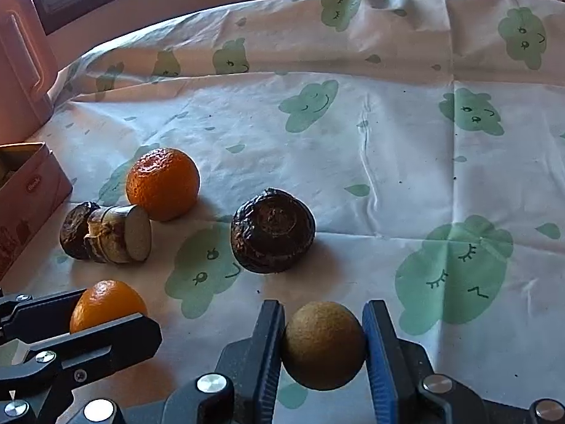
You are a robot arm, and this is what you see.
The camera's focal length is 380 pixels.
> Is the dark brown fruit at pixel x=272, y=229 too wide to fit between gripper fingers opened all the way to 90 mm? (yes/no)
No
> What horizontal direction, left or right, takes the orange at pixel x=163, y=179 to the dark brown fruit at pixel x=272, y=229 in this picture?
right
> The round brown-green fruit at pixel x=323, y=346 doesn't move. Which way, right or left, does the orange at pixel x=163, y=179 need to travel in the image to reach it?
right
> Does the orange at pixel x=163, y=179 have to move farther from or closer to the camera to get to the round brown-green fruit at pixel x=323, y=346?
closer
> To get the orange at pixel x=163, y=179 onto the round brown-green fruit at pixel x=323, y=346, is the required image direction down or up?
down
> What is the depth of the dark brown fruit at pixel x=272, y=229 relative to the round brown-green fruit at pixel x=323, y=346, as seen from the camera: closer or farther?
farther
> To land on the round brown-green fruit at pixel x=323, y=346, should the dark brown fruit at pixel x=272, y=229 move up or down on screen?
down
